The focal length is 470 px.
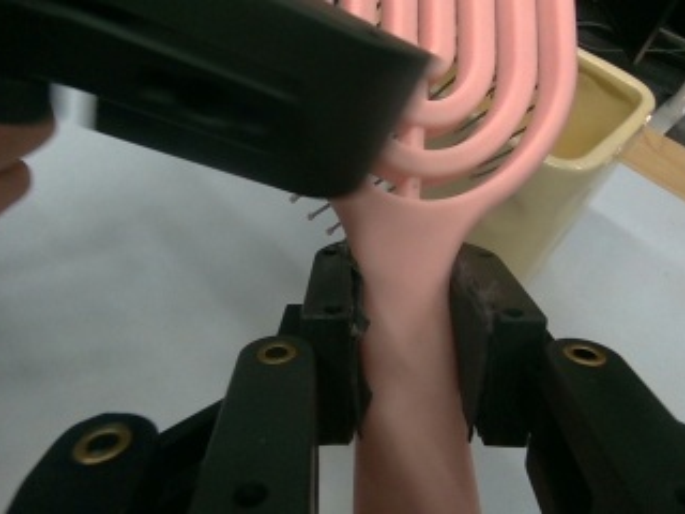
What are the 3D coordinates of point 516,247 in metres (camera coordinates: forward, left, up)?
(0.191, -0.073, 0.004)

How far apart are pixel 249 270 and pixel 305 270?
0.030m

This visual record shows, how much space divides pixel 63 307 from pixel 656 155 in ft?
1.415

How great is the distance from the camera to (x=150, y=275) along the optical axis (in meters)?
0.247

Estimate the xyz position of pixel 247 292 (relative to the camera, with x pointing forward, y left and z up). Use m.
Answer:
(0.245, 0.049, -0.018)

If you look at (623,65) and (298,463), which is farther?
(623,65)

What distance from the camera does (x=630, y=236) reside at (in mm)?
289

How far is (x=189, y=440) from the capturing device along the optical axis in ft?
0.211

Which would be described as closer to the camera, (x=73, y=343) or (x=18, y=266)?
(x=73, y=343)

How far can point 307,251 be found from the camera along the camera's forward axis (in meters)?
0.263

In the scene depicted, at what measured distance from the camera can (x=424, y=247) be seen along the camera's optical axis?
7.6cm

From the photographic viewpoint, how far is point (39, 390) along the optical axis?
20.9cm

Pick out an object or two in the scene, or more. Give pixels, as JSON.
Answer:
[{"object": "pink hairbrush", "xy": [439, 161]}]

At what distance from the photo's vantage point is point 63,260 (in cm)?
24.8

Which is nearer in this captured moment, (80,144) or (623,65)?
(80,144)

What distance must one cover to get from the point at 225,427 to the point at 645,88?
212 millimetres

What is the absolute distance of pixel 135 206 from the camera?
27.3 centimetres

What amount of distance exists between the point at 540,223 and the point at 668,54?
192.5 cm
